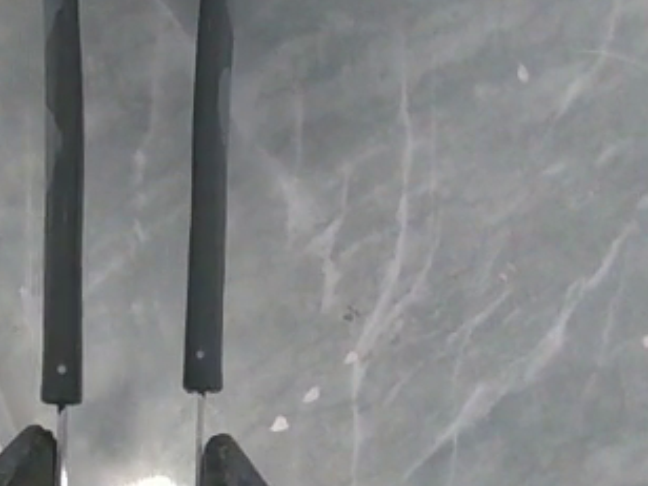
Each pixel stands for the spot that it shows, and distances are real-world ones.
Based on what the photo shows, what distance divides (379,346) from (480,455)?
1.63 inches

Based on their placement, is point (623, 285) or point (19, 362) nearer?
point (19, 362)

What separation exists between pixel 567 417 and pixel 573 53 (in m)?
0.088

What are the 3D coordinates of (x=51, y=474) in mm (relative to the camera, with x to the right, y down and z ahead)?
(-38, 32, 122)

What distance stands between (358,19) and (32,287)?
0.093 m

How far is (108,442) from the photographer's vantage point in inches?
8.49

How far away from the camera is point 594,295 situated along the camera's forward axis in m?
0.231

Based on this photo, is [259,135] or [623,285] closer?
[259,135]

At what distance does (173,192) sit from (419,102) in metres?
0.058

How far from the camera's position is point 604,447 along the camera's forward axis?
0.243 m

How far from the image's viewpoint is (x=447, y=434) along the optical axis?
0.233m

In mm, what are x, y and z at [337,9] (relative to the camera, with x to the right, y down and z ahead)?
(2, -49, 202)

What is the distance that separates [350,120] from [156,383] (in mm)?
76

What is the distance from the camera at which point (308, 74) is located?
20.4cm

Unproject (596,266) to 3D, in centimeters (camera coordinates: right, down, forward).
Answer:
(6.3, 0.6, 22.9)

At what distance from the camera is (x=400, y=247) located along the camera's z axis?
0.218 metres

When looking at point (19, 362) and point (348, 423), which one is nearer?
point (19, 362)

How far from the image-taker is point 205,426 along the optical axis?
8.66 inches

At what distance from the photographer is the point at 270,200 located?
0.686 ft

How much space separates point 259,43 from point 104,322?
0.236 ft

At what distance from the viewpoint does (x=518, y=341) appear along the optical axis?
23.0 cm
